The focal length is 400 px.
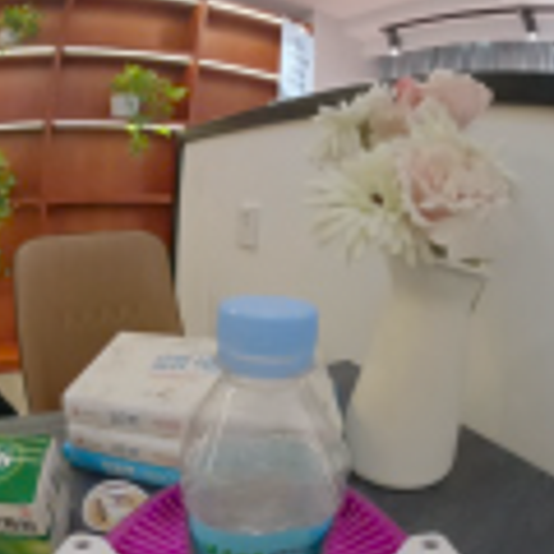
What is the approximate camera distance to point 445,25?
2123 mm

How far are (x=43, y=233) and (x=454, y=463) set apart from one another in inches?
87.10

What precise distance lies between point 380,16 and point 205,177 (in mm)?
2305

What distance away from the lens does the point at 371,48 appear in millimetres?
2712

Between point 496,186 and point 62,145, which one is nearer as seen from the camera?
point 496,186

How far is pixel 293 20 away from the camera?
7.840 ft

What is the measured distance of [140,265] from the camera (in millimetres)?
937

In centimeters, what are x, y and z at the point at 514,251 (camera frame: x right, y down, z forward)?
(26.4, -3.4, 39.1)

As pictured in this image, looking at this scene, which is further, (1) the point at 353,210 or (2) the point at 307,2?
(2) the point at 307,2

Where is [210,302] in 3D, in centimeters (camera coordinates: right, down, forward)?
(-17.5, 6.5, 104.6)

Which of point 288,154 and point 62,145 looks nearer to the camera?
point 288,154

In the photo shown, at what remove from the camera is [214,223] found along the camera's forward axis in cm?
101.1

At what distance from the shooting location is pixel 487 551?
9.21 inches

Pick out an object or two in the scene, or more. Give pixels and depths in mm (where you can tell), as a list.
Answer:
- white vase (413, 376): 316 mm
- grey table (519, 505): 285 mm
- water bottle (260, 487)

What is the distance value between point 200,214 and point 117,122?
1233mm

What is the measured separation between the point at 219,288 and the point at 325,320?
39.5 centimetres

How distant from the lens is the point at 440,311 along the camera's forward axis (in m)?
0.31

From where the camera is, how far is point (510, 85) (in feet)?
1.18
